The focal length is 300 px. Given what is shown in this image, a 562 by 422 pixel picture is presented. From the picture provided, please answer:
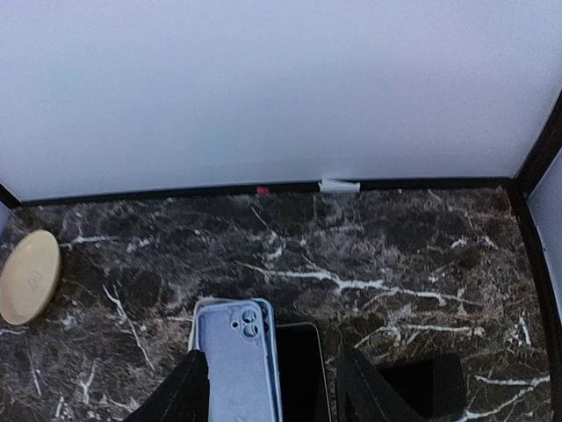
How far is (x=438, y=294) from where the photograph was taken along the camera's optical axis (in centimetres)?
32.5

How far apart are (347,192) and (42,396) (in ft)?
1.941

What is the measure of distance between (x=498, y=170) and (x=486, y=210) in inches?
3.55

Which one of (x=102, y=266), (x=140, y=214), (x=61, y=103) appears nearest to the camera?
(x=61, y=103)

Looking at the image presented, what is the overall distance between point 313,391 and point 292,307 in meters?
0.107

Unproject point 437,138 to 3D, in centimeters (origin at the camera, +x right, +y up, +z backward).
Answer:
(23.3, 10.3, -37.3)

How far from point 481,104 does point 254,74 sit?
298 millimetres

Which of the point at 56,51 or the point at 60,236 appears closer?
the point at 56,51

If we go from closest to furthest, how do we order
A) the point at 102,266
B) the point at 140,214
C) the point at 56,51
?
the point at 56,51 → the point at 102,266 → the point at 140,214

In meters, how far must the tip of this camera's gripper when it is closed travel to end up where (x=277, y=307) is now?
0.275

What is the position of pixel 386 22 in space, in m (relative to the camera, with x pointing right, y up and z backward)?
(0.120, 0.198, -0.258)

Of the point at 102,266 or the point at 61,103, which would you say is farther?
the point at 102,266

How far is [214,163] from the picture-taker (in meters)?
0.465

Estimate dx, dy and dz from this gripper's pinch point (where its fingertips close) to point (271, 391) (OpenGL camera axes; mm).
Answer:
(-1, -134, -181)

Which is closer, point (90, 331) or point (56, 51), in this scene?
point (56, 51)

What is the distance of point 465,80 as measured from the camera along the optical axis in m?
0.292

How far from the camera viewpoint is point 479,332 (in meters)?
0.285

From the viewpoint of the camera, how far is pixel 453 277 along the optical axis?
0.333m

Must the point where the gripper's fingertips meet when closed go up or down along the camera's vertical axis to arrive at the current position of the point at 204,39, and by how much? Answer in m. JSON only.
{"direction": "up", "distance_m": 0.246}

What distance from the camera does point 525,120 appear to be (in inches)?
12.31

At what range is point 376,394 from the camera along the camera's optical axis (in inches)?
2.60

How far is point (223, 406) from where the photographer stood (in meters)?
0.272

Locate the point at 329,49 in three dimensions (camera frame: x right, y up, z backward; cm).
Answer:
(6.3, 17.8, -29.6)

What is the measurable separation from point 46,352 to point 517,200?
0.811 meters

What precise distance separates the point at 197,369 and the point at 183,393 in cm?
1.5

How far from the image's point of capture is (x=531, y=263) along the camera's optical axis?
12.35 inches

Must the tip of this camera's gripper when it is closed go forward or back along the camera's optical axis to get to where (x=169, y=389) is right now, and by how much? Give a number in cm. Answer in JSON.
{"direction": "back", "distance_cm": 2.4}
